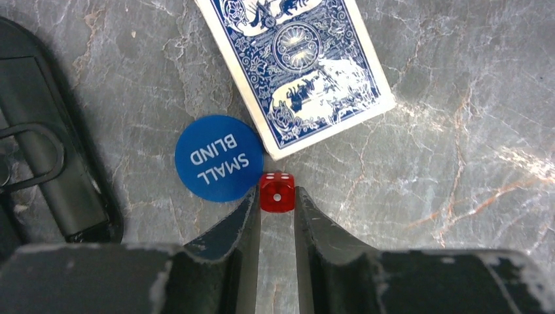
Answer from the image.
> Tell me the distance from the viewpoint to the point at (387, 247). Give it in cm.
16.8 cm.
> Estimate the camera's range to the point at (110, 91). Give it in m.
0.151 m.
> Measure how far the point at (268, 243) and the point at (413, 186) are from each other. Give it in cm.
9.1 cm.
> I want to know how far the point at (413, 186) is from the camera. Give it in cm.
16.1 cm.
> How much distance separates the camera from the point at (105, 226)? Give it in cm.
14.8 cm.
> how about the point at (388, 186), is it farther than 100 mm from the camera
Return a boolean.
True
